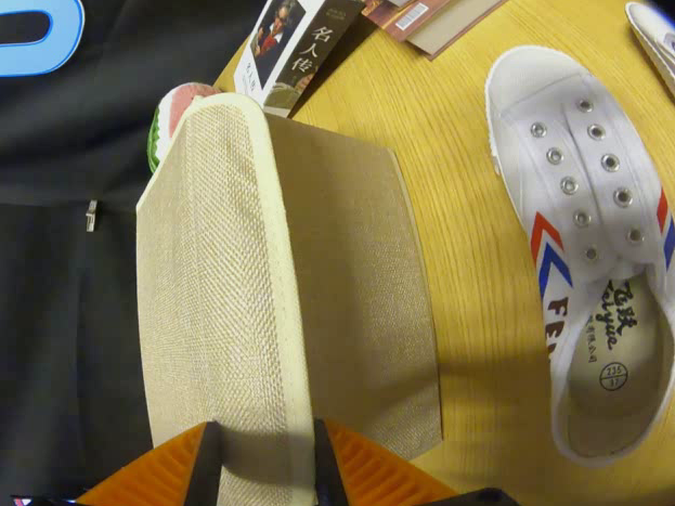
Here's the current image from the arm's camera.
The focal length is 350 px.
* **depth of the wooden table at (466, 236) (meters):** 0.256
* **range to the spot at (452, 405) (meters):** 0.253
* **the spot at (39, 146) distance to camera (meters):** 0.696
* **the spot at (425, 61) z-depth (meters):** 0.271
* **range to the spot at (283, 341) (meters):** 0.130
* **distance camera to the spot at (122, 117) (meters):** 0.742
* **nearer the camera, the spot at (404, 120) or the spot at (128, 192):** spot at (404, 120)
* **dist the wooden table at (466, 236) to the spot at (404, 120) (meters):** 0.132
